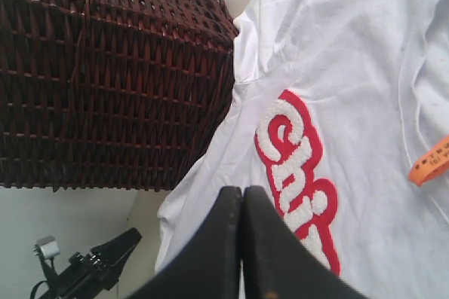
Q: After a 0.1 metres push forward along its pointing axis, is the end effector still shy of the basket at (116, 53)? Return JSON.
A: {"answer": true}
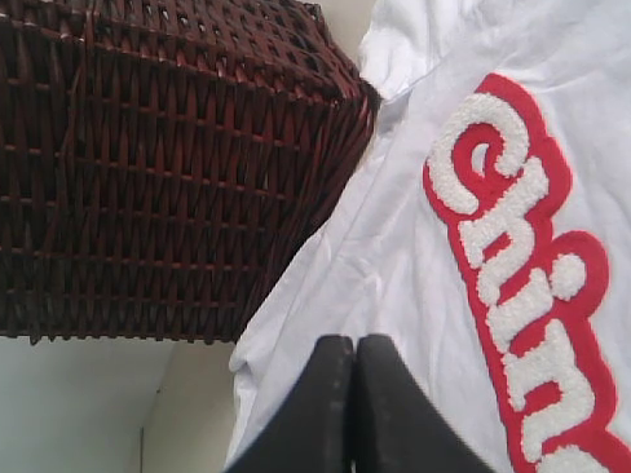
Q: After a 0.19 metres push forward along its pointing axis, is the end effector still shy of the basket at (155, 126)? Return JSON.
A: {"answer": true}
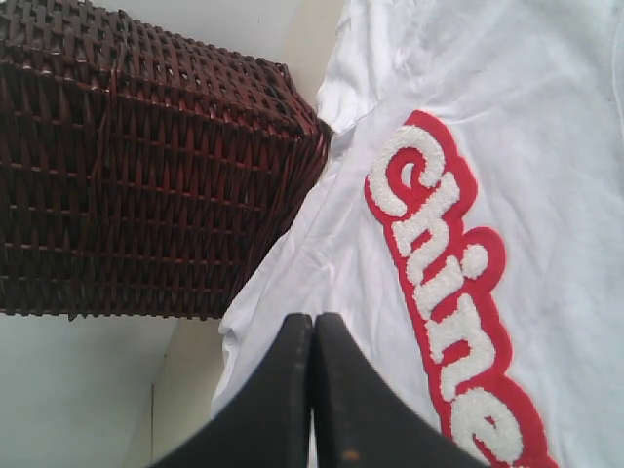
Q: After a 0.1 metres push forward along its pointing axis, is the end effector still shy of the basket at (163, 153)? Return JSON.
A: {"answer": true}
